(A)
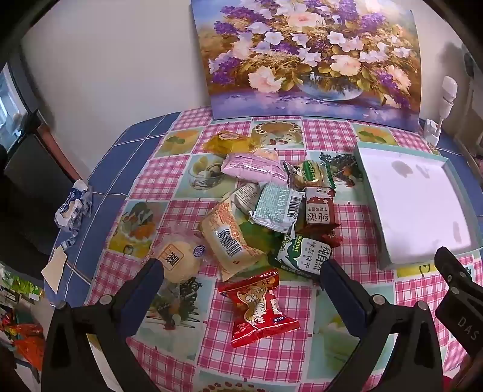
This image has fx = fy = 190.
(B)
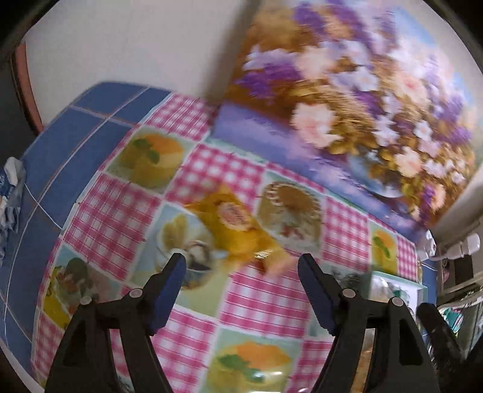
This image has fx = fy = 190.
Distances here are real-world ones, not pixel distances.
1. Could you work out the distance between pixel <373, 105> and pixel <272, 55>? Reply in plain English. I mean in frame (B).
approx 6.7 inches
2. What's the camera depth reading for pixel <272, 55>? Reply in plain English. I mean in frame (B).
Maybe 7.9 inches.
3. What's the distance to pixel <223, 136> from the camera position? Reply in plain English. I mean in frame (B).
The depth is 12.3 inches.
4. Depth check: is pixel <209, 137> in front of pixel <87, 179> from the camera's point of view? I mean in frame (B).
no
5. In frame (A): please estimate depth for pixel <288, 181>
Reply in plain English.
It's about 11.3 inches away.
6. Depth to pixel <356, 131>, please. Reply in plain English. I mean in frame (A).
About 13.6 inches.
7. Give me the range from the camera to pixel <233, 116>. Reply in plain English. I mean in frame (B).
Depth: 11.1 inches.
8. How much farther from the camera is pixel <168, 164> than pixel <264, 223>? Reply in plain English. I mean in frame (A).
Approximately 6.9 inches.
